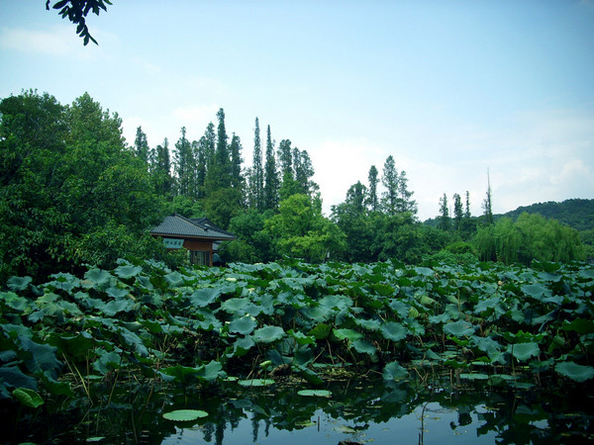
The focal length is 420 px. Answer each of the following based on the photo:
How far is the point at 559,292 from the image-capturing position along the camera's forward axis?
3.66 m

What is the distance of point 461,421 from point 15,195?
7.89m

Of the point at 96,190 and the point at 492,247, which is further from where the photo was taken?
the point at 492,247

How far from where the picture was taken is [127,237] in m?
8.09

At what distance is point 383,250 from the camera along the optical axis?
28.0 m

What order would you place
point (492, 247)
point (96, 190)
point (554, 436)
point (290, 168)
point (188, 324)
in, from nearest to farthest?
1. point (554, 436)
2. point (188, 324)
3. point (96, 190)
4. point (492, 247)
5. point (290, 168)

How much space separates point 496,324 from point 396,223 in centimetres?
2546

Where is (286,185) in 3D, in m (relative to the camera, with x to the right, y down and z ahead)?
(-0.85, -3.03, 33.94)

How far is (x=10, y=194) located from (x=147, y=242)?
2.67 meters

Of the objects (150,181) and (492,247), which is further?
(492,247)

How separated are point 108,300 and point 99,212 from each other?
16.6ft

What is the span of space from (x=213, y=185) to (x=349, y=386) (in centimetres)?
3898

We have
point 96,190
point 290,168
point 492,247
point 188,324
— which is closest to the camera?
point 188,324

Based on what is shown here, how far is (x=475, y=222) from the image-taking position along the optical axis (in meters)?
42.1

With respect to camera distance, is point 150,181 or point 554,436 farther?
point 150,181

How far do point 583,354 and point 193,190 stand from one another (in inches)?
1786

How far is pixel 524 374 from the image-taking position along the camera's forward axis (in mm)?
3232

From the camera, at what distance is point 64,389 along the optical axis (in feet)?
6.07

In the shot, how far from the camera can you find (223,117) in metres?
47.3

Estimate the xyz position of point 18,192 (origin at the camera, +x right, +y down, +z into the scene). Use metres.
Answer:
(-4.91, -0.53, 7.32)

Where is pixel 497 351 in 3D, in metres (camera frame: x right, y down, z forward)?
(1.45, 0.93, 3.00)

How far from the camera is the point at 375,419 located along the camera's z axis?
232cm

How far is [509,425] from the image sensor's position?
7.29 feet
